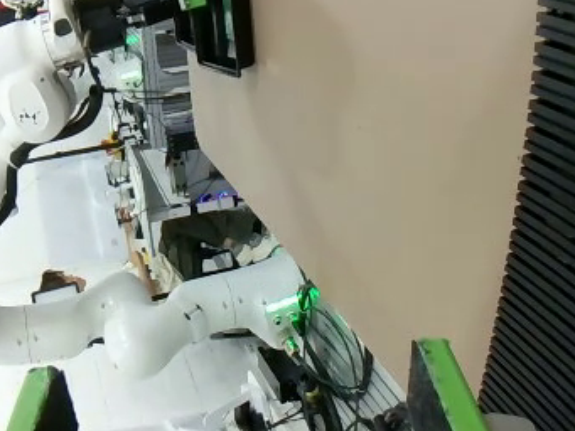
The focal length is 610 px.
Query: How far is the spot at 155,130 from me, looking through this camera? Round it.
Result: It's 280 cm away.
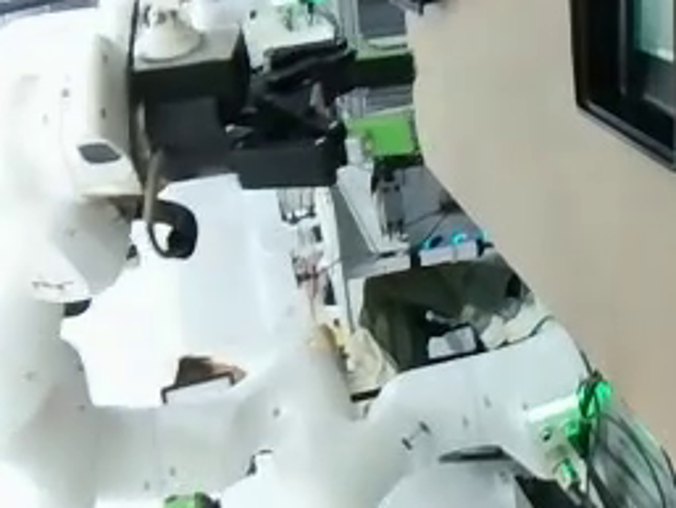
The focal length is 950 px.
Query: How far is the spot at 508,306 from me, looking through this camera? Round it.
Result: It's 337 cm away.
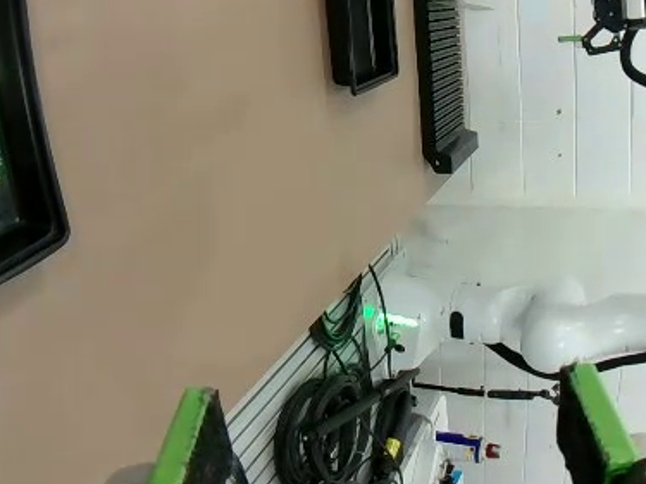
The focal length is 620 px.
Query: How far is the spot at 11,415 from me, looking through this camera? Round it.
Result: It's 33 cm away.
